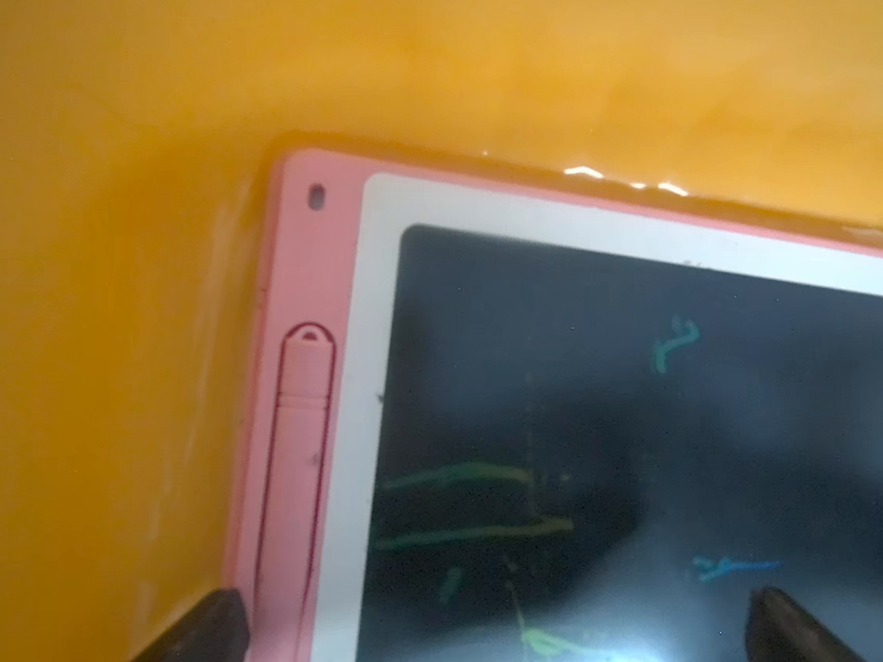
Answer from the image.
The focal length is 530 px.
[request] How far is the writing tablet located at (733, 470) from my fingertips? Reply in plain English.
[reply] 67 millimeters, roughly.
